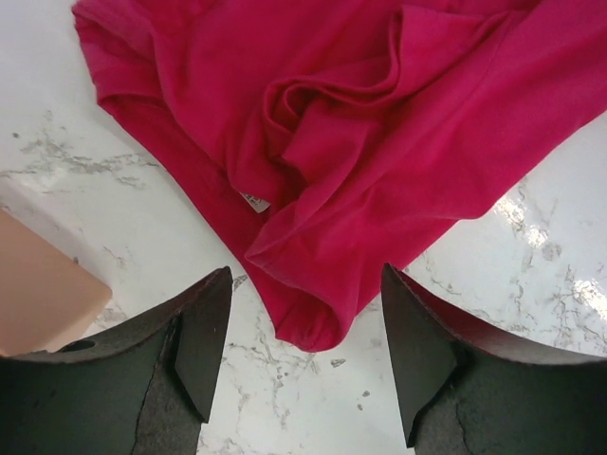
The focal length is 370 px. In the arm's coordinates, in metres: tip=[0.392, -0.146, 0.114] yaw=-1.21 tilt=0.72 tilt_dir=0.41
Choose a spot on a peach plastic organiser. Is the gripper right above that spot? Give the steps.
Peach plastic organiser: at (51, 299)
Where the gripper would land: (311, 240)
Gap right in the image ≈ -0.150 m
Gap up in the image ≈ -0.031 m
Image right, in the arm's axes = (cos(yaw), sin(yaw)) = (cos(-1.21), sin(-1.21)) = (0.353, -0.936)
Image up, in the arm's axes = (-sin(yaw), cos(yaw)) = (0.936, 0.353)
Move = gap right × image right + gap up × image up = -0.150 × (0.353, -0.936) + (-0.031) × (0.936, 0.353) = (-0.082, 0.129) m
Goal = tip + move = (0.392, -0.146) + (-0.082, 0.129) = (0.310, -0.017) m
Distance to move = √((-0.082)² + 0.129²) = 0.153 m
Lined up (within 0.02 m)? 0.153 ≥ 0.02, so no
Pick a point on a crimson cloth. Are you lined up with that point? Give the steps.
Crimson cloth: at (380, 120)
Where the gripper would land: (311, 240)
Gap right in the image ≈ 0.040 m
Gap up in the image ≈ 0.068 m
Image right, in the arm's axes = (cos(yaw), sin(yaw)) = (cos(-1.21), sin(-1.21)) = (0.353, -0.936)
Image up, in the arm's axes = (-sin(yaw), cos(yaw)) = (0.936, 0.353)
Move = gap right × image right + gap up × image up = 0.040 × (0.353, -0.936) + 0.068 × (0.936, 0.353) = (0.078, -0.013) m
Goal = tip + move = (0.392, -0.146) + (0.078, -0.013) = (0.470, -0.159) m
Distance to move = √(0.078² + (-0.013)²) = 0.079 m
Lined up (within 0.02 m)? 0.079 ≥ 0.02, so no
